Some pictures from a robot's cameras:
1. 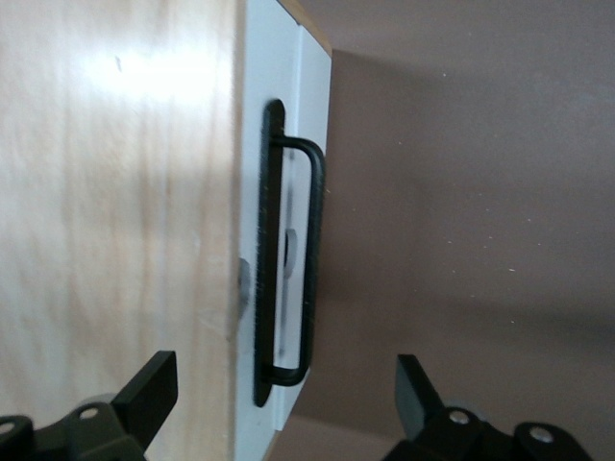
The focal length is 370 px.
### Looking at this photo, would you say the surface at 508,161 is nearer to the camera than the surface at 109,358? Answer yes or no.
no

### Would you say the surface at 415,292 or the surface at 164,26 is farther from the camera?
the surface at 415,292

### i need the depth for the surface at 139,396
11.7 cm

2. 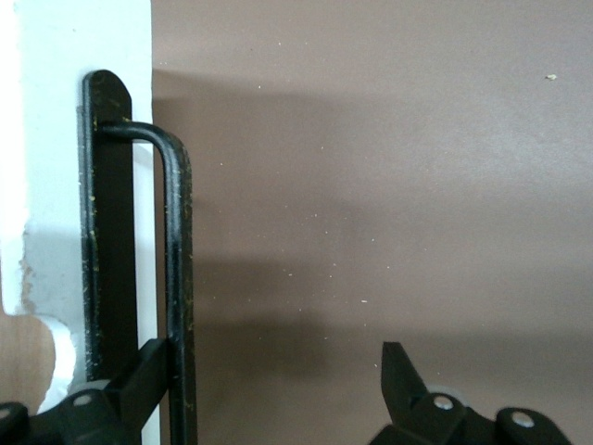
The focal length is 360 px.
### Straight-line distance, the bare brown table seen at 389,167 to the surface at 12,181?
23.4 cm

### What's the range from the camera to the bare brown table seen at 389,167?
28.0 cm

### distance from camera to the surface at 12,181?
11.9 cm

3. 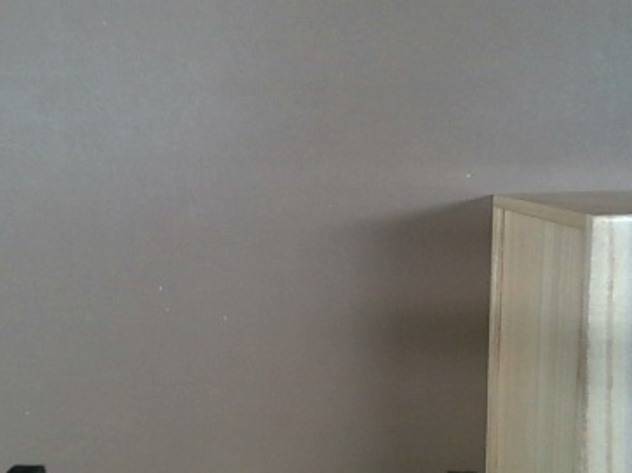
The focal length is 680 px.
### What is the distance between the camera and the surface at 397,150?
61.5 cm

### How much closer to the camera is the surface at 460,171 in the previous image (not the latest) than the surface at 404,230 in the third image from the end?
9.8 cm

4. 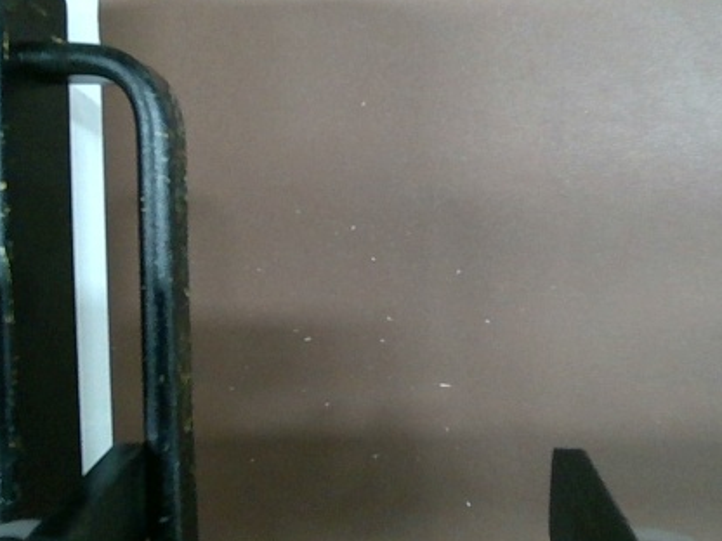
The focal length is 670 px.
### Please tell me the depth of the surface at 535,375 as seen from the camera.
28.8 cm

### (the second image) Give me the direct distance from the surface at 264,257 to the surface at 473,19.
24.2 cm

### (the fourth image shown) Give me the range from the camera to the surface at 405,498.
29.9 cm

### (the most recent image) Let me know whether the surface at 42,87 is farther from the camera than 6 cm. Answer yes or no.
yes

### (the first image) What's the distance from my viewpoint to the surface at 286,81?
23.2 cm

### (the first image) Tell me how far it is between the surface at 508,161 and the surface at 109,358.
35.0 cm

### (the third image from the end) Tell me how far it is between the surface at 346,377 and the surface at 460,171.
18.7 cm

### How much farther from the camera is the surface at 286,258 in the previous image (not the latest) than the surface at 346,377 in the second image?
33.2 cm

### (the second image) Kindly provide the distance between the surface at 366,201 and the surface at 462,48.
13.5 cm

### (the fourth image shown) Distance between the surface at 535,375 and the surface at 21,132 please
21.8 cm

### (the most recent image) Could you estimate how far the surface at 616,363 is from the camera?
28.4 cm

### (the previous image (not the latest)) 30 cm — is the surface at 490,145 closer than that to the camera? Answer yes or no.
no

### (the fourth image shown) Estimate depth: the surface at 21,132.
14.8 cm

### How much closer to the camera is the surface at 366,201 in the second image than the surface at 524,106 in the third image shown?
33.1 cm

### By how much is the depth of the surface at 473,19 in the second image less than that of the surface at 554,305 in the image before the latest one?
21.1 cm

